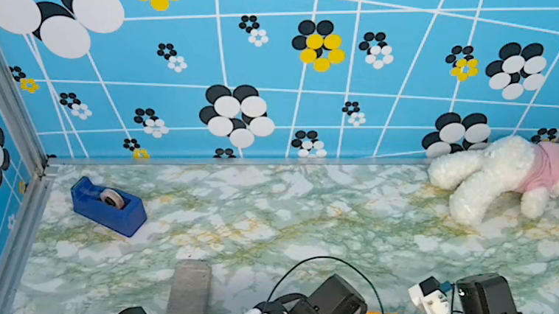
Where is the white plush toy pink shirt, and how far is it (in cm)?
(535, 172), 108.1 cm
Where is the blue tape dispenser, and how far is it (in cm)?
(124, 214), 105.6 cm
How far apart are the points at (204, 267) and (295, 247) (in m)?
0.188
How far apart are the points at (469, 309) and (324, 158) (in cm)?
61.7
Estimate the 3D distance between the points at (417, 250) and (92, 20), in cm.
75.9
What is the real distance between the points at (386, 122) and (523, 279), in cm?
42.6
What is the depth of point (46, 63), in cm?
107.2
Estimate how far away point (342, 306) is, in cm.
71.7
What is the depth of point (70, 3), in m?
0.983
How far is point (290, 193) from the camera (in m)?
1.174
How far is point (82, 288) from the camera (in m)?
1.022
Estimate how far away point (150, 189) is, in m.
1.182
